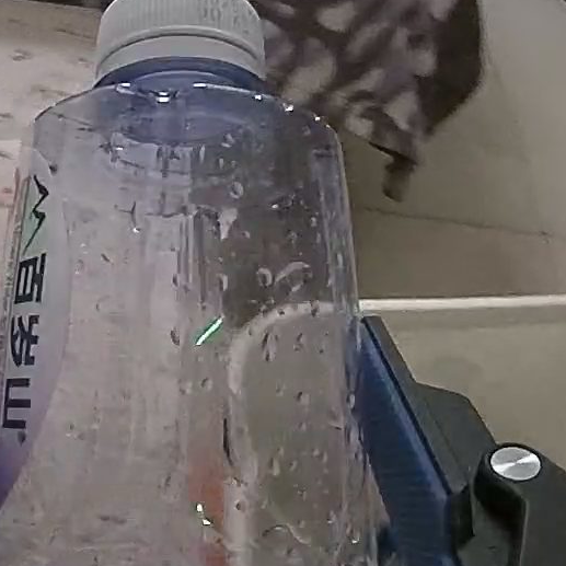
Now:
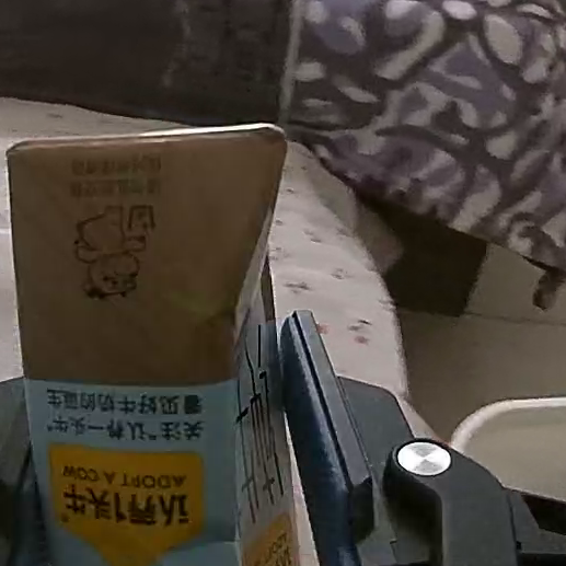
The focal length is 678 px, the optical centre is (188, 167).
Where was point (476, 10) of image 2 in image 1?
out of view
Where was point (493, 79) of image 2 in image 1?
out of view
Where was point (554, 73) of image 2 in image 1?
out of view
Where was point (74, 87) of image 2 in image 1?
out of view
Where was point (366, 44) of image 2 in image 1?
out of view
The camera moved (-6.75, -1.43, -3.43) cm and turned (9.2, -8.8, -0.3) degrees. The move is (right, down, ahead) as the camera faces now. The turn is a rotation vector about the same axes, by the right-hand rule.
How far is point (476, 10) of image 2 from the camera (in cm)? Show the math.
In image 1: out of view, so can't triangulate
Estimated depth ≈ 48.6 cm
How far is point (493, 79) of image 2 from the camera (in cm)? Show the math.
In image 1: out of view, so can't triangulate
Estimated depth ≈ 47.2 cm
